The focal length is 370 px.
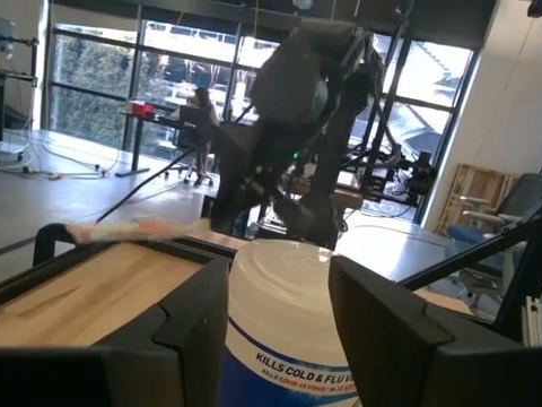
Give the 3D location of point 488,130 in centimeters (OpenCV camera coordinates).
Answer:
(230.8, -77.5, 401.3)

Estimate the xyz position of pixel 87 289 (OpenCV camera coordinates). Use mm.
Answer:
(-274, 129, 526)

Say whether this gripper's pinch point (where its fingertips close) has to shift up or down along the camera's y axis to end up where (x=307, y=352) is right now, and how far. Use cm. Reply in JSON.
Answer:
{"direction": "down", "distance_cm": 5.9}

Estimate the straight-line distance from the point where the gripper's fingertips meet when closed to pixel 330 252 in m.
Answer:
0.175

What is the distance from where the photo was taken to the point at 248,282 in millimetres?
213

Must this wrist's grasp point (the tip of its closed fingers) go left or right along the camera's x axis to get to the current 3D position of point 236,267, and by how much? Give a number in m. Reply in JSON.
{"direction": "left", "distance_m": 0.025}

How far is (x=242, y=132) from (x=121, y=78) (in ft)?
16.221

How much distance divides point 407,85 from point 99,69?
3841mm

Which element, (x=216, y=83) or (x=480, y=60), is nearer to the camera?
(x=480, y=60)

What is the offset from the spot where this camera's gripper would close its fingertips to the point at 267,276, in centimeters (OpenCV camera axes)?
(-0.6, 2.3, 10.7)

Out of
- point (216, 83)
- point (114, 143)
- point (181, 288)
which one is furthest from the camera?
point (114, 143)

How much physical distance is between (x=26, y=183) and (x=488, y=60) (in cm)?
481.3

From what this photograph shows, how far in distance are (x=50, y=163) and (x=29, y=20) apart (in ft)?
6.292

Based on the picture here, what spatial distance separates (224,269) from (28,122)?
5.678 meters

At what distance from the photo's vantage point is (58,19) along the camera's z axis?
465.8 centimetres

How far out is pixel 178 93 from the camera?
4.541 metres

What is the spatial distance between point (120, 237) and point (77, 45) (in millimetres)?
5065

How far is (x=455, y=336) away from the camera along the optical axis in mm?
63

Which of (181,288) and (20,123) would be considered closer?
(181,288)

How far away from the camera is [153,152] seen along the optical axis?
461.2cm

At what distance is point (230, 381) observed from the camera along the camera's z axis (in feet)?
0.710

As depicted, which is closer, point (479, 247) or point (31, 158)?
point (479, 247)

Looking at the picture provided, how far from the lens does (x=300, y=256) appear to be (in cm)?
25.6

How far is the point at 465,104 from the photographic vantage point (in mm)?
4010

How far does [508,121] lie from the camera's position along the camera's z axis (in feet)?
12.973

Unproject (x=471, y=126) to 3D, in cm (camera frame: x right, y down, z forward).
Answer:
(214.7, -83.1, 404.3)

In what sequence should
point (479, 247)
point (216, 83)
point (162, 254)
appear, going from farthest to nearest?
point (216, 83), point (162, 254), point (479, 247)
